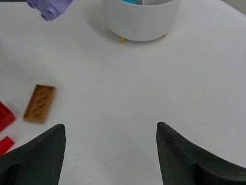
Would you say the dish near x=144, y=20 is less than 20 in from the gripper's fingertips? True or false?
true

